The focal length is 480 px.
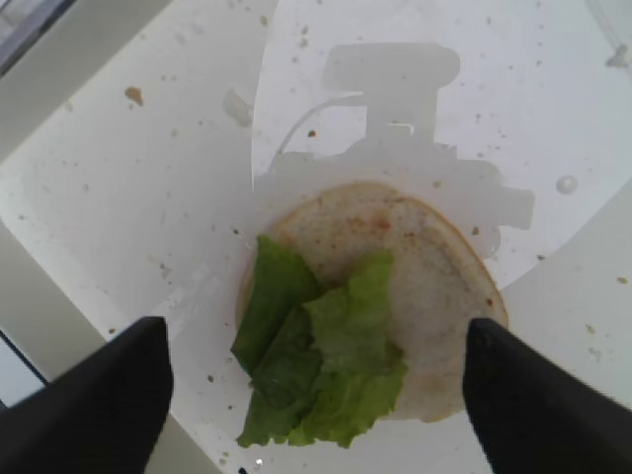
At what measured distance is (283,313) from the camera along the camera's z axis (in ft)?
0.509

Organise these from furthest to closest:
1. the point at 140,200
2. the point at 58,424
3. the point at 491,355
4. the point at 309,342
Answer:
the point at 140,200 → the point at 309,342 → the point at 491,355 → the point at 58,424

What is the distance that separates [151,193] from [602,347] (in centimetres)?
16.3

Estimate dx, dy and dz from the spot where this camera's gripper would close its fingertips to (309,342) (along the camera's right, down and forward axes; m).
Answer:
(-0.003, 0.003, 0.026)

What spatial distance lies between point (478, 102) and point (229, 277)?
0.103 meters

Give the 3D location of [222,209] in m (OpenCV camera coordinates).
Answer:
(-0.034, -0.004, 0.169)

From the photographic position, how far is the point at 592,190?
14.9 centimetres

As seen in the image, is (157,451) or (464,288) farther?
(157,451)

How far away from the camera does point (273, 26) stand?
149 mm

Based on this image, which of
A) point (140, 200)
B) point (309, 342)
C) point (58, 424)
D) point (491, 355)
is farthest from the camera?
point (140, 200)

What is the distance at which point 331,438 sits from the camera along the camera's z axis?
0.501ft

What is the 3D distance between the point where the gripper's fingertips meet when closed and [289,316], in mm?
32

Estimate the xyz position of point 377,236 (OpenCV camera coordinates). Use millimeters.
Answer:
(19, 5, 152)

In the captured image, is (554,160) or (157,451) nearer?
(554,160)

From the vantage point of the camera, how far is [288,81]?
0.153m

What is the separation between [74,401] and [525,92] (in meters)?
0.137

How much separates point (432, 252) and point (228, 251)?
0.071 metres

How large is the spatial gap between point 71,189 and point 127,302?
47mm

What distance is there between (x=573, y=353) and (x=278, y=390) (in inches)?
3.95

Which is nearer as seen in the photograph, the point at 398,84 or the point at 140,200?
the point at 398,84

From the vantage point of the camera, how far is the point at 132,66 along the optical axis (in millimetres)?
159

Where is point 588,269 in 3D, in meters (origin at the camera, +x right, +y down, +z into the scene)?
(0.086, 0.015, 0.156)

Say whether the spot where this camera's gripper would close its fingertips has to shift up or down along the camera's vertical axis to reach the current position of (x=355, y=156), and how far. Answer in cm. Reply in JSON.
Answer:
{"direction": "up", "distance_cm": 5.4}

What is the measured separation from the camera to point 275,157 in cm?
16.0

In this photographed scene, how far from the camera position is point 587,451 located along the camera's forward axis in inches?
2.74

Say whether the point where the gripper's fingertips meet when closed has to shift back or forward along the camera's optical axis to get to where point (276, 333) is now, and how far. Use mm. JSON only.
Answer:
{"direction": "forward", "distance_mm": 35}

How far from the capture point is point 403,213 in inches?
5.90
